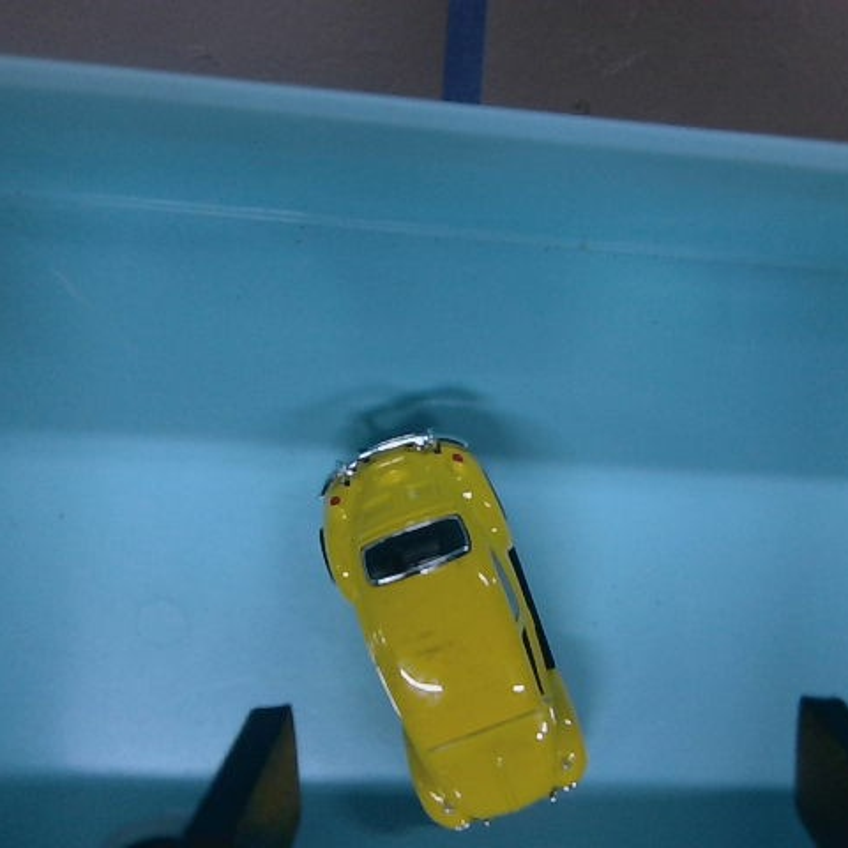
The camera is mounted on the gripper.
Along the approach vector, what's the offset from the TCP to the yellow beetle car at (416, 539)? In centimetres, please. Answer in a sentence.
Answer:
The remaining forward travel before the fingers are even with the yellow beetle car at (416, 539) is 3.6 cm.
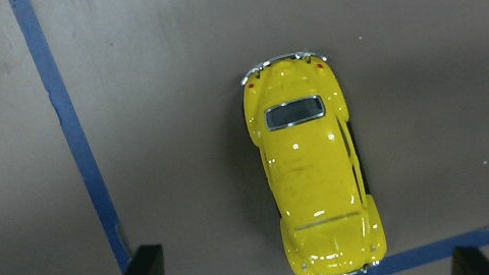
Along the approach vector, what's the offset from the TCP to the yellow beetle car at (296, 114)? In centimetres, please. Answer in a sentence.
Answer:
The remaining forward travel before the fingers are even with the yellow beetle car at (296, 114) is 4.6 cm.
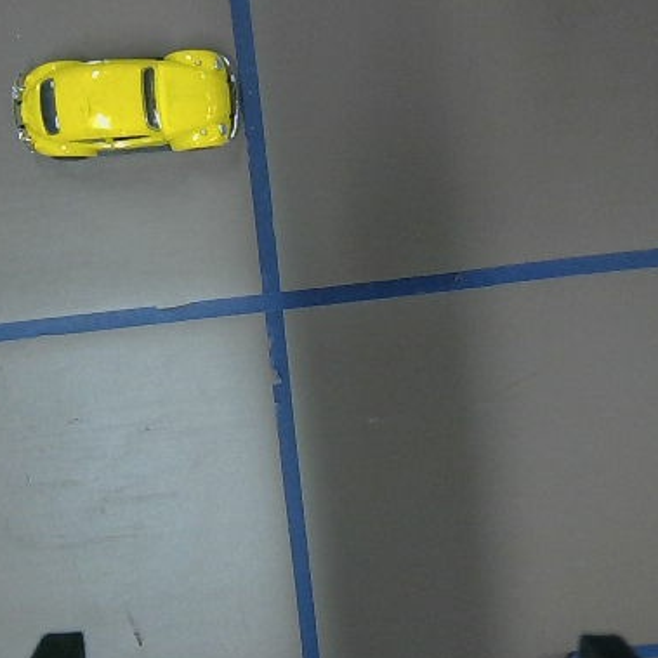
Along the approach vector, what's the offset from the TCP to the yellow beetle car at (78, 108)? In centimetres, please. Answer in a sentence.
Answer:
The remaining forward travel before the fingers are even with the yellow beetle car at (78, 108) is 25.4 cm.
